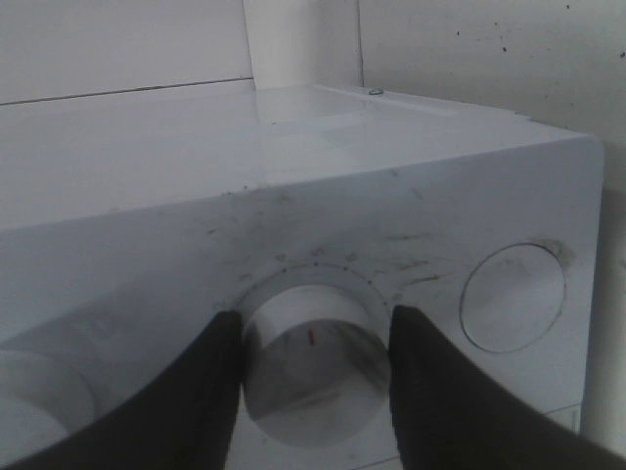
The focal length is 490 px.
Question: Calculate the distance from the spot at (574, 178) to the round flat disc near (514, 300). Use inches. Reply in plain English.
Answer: Straight-line distance, the spot at (574, 178) to the round flat disc near (514, 300): 1.5 inches.

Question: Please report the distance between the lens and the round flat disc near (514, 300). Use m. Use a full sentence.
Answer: The estimated depth of the round flat disc near (514, 300) from the camera is 0.146 metres.

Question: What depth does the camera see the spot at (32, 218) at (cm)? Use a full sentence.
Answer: The spot at (32, 218) lies at roughly 11.1 centimetres from the camera.

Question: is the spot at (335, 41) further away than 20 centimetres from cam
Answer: yes

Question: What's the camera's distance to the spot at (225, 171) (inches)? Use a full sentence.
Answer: The distance from the camera to the spot at (225, 171) is 5.3 inches.

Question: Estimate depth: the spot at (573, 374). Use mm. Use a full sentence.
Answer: The spot at (573, 374) is at a depth of 161 millimetres.

